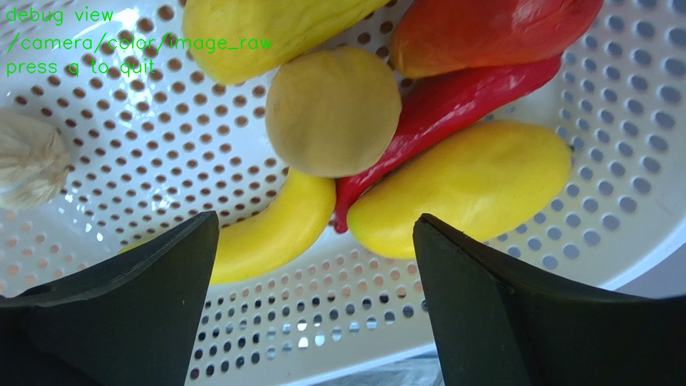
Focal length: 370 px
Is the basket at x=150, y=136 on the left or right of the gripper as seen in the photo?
left
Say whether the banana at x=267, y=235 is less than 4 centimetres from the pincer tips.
Nope
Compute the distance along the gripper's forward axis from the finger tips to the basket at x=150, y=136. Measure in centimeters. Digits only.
7
